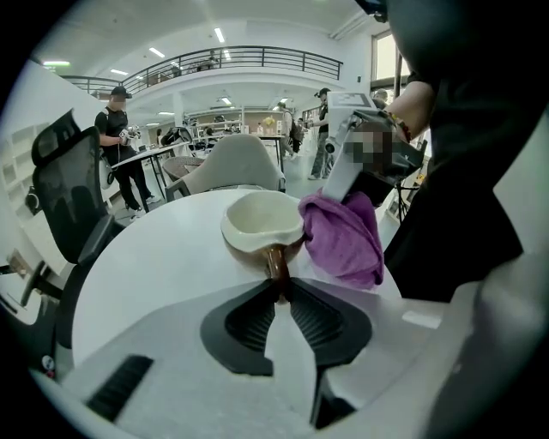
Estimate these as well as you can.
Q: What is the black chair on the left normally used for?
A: It is normally used for sitting on, such as when working at a desk.
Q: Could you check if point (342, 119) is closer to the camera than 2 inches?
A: no
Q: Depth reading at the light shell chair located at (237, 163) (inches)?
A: The depth of the light shell chair located at (237, 163) is 27.4 inches.
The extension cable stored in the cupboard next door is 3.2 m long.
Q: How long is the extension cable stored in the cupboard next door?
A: The extension cable is 3.2 m long.
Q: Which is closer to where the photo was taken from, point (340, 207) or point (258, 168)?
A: Of point (340, 207) and point (258, 168), nearest the camera position is point (340, 207).
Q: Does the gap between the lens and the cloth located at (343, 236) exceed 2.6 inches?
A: yes
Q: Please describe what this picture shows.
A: A fisheye view from a gripper shows a pale bowl and a purple cloth at a white table in a bright, open room with chairs and several people.
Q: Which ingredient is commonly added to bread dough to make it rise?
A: Yeast
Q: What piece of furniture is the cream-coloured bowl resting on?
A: A round white table
